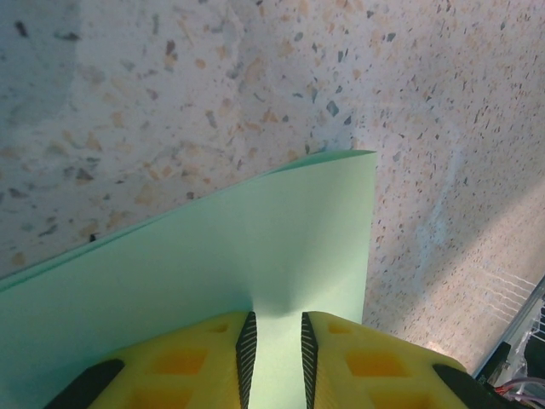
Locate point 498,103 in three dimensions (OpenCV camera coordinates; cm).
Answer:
(10.9, -4.8, 15.8)

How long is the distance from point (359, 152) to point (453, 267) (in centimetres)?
14.0

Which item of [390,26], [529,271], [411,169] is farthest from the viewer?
[529,271]

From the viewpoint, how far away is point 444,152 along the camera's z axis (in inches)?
5.44

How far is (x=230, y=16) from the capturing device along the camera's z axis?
61 mm

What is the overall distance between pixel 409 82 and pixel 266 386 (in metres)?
0.109

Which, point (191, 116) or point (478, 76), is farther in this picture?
point (478, 76)

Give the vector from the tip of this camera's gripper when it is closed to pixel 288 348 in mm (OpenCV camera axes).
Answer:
(4, 13, 15)

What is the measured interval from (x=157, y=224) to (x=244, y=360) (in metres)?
0.039

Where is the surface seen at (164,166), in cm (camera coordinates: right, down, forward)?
(-2.0, -0.7, 6.3)

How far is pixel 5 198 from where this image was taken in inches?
1.91

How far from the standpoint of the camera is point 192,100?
6.2 cm

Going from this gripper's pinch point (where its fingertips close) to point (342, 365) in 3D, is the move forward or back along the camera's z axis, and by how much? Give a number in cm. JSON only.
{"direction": "back", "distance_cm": 3.2}

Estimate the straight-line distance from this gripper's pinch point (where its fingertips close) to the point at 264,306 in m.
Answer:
0.007

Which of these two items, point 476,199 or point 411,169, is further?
point 476,199

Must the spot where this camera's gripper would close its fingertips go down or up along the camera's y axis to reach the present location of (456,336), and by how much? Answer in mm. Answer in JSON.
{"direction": "down", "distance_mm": 72}

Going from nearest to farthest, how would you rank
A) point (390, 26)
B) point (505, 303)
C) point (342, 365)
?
point (342, 365) < point (390, 26) < point (505, 303)

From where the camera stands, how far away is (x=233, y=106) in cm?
6.8

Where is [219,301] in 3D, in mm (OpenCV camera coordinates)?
(-13, 24, 81)

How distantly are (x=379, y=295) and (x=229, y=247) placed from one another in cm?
9.1

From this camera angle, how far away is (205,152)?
67 millimetres

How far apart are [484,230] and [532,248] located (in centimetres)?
20.3

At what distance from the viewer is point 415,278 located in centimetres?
16.3

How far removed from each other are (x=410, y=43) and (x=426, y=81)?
0.058 feet

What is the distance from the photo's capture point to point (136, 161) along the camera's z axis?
5.9 centimetres

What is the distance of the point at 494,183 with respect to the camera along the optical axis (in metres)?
0.195

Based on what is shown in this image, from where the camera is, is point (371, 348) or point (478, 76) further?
point (478, 76)
